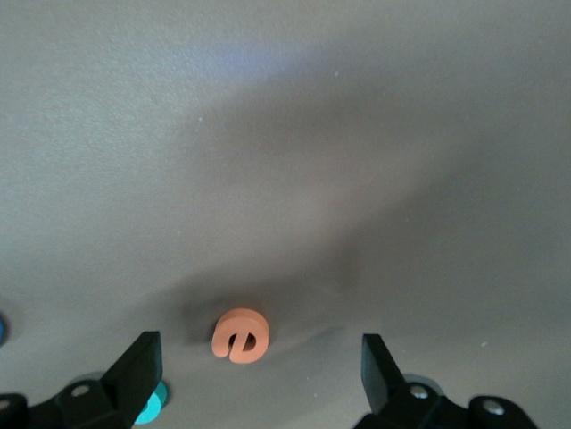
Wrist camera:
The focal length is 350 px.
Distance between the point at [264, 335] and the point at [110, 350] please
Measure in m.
~0.077 meters
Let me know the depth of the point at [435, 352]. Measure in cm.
~17.2 centimeters
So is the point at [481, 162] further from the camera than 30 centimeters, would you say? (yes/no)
no
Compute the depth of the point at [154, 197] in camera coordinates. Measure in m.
~0.145 meters
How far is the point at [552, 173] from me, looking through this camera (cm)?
~14.6 centimeters
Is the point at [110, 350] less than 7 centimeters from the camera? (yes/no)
no
